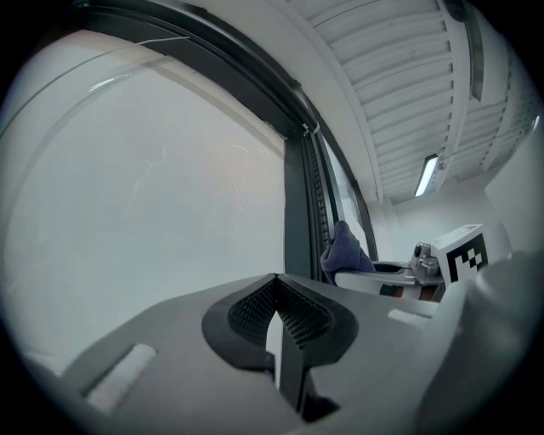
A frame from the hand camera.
the spot at x=175, y=189 depth value:
12.5 centimeters.
the spot at x=303, y=242 depth value:
21.9 centimeters.
the spot at x=316, y=140 depth value:
33.1 centimeters.
the spot at x=298, y=175 depth value:
27.9 centimeters.
the spot at x=333, y=216 depth value:
24.1 centimeters.
the spot at x=256, y=119 depth value:
28.9 centimeters.
Euclidean the spot at x=303, y=242–the spot at x=316, y=140:
29.8 centimeters.
lens-to-spot at x=376, y=140 distance:
125.5 centimeters.
